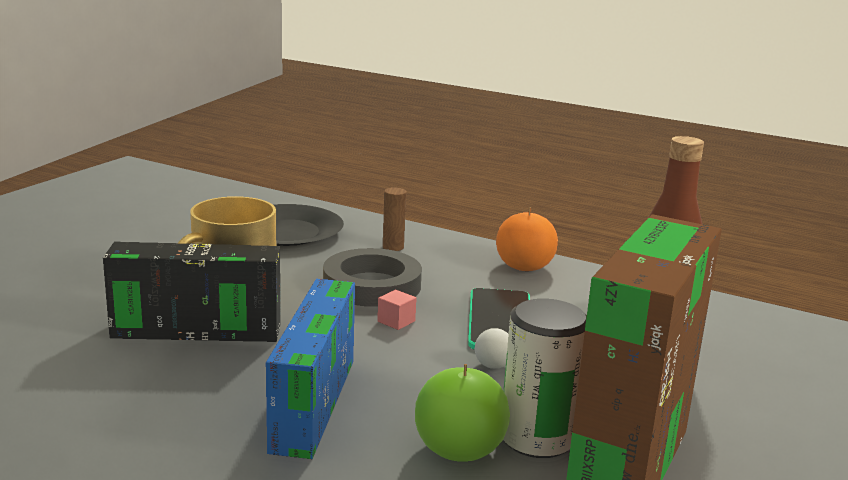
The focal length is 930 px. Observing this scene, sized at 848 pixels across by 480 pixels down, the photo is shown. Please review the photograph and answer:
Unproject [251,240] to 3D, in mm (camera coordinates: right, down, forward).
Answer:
(-184, 1, 988)

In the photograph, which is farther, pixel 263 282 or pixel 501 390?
pixel 263 282

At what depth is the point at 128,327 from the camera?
0.942 m

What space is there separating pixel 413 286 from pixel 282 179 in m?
3.043

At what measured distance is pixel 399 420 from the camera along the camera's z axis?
83.0 centimetres

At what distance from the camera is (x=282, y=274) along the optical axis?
3.661ft

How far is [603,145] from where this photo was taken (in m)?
4.807

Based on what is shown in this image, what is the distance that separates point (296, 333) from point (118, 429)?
0.574ft

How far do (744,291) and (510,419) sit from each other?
2565 mm

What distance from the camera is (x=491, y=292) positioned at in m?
1.076

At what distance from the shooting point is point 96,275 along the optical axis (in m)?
1.088

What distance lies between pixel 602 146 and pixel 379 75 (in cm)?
195.6

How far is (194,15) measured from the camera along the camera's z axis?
498.7cm

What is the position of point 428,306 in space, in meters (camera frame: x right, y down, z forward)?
(0.005, 0.075, 1.052)

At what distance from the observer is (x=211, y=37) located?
518.3 cm

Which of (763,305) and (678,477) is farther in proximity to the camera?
(763,305)

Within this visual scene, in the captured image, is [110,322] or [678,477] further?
[110,322]

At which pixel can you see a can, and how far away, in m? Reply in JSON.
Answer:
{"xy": [543, 375], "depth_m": 0.753}
